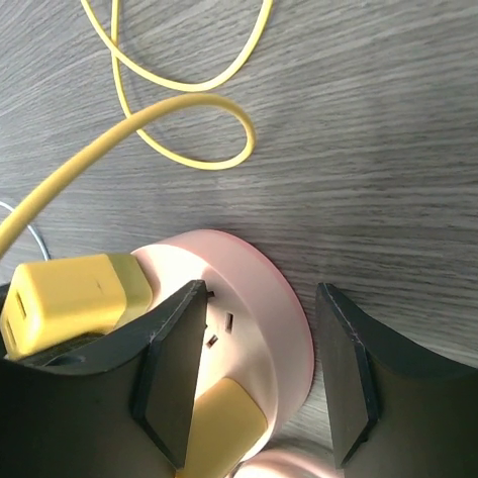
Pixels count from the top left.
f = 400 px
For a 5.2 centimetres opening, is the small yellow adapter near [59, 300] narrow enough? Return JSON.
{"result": true}
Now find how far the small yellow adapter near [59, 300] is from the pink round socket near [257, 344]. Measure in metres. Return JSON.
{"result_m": 0.071}
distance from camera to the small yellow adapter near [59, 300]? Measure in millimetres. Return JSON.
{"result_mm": 136}
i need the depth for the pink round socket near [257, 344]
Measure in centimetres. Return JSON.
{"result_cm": 14.3}
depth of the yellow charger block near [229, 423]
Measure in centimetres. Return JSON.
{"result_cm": 13.8}
